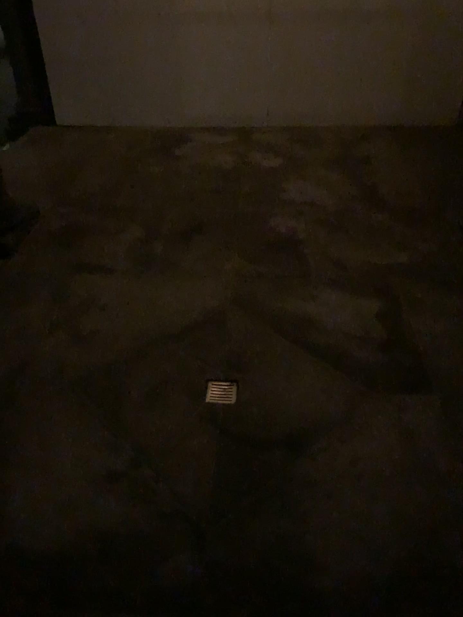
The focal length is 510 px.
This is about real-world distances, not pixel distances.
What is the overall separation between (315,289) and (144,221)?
4.90ft

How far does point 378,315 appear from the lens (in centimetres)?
283

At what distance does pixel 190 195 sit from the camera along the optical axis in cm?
423

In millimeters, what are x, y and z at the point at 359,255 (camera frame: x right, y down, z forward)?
(856, -308, 3385)

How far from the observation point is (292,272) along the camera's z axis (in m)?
3.23

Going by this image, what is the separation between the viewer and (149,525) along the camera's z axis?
1.82 m

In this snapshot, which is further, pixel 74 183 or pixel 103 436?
pixel 74 183

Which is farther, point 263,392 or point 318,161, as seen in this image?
point 318,161

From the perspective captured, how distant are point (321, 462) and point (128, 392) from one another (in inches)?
36.6

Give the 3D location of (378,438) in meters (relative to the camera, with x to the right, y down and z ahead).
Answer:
(0.62, 0.57, 2.12)

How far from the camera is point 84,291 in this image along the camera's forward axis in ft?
10.1

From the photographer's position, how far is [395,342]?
8.64ft

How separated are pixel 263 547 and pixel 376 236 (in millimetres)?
2446

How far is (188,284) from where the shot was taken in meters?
3.13

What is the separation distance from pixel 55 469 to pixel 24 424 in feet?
1.05

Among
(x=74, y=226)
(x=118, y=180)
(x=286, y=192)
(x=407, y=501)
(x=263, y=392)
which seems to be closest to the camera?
(x=407, y=501)

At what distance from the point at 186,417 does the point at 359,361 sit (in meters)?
0.90

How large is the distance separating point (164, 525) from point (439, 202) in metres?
3.31

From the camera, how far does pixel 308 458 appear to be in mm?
2055

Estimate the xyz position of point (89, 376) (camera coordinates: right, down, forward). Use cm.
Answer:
(-68, 36, 247)

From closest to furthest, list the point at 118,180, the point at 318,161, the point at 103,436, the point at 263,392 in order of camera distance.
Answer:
the point at 103,436 → the point at 263,392 → the point at 118,180 → the point at 318,161

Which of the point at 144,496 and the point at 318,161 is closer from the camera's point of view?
the point at 144,496

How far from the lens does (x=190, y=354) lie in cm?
259
